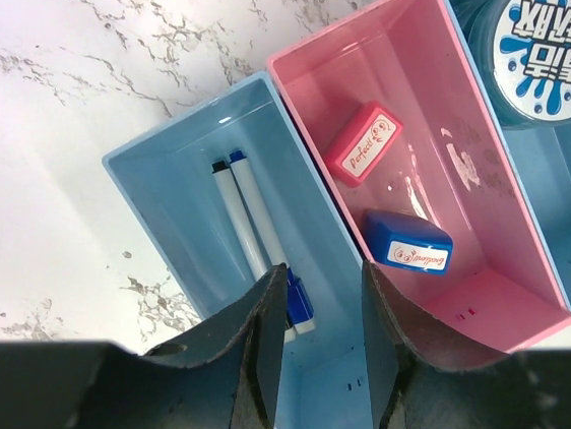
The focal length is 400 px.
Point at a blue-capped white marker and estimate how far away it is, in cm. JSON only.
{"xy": [300, 310], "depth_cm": 23.3}
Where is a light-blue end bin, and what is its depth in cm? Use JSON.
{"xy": [161, 171], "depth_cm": 20.1}
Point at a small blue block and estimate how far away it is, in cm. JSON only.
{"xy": [401, 241], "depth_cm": 19.3}
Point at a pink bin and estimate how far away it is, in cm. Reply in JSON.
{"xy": [395, 54], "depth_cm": 22.3}
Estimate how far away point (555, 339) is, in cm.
27.7
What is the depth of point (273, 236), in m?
0.234
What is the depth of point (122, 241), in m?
0.231
